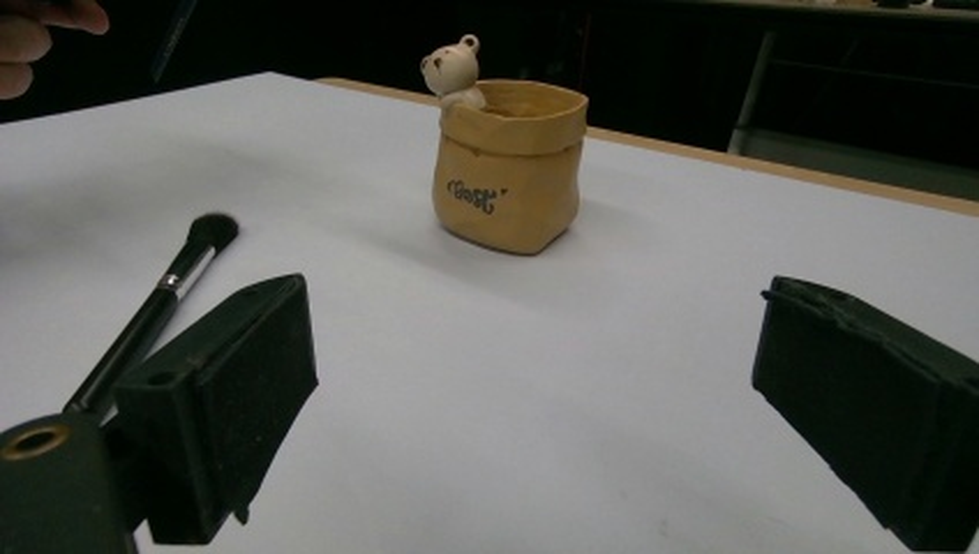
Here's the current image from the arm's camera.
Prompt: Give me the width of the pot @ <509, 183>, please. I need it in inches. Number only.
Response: 3

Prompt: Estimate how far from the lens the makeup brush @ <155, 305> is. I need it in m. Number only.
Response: 0.22

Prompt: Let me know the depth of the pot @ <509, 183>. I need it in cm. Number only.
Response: 26

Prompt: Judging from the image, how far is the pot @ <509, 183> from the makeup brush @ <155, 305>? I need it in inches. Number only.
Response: 7

